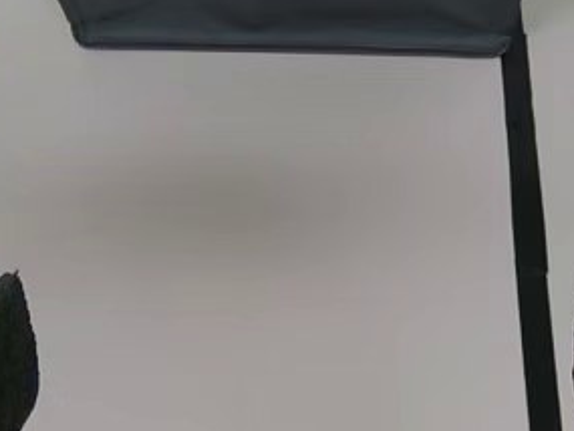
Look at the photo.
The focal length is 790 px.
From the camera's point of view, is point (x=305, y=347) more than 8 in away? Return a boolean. True
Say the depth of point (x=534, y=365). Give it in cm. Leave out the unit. 43
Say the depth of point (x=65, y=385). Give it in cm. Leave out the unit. 45
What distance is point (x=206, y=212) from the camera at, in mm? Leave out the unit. 491
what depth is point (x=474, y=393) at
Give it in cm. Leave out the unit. 43
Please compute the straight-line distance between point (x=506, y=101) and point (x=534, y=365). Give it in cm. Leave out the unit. 18
